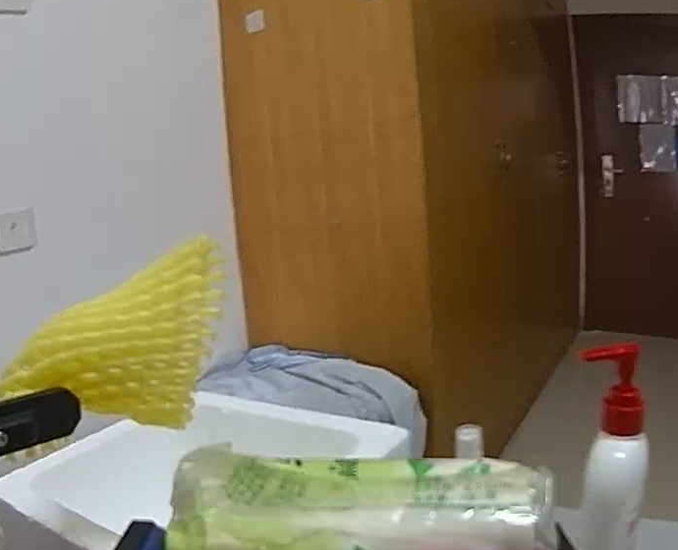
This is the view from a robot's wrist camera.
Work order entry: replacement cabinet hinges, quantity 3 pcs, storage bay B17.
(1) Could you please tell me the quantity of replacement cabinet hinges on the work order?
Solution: 3 pcs
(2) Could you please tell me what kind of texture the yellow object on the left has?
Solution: It has an open, net-like mesh texture with a ragged edge.
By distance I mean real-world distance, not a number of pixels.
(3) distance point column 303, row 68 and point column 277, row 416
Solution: 1.34 m
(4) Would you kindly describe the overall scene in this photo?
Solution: This is an indoor room with a white wall, a tall wooden cabinet and a dark door in the background. In the foreground there are several items, including a yellow foam net, a white box-like container and a clear and green plastic package. A grey-blue fabric-like bundle sits beside the cabinet.
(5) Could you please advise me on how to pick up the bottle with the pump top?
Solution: Grip it around the body and keep it upright, avoiding pressing down on the pump head.
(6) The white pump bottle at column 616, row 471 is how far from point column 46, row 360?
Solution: 0.30 m
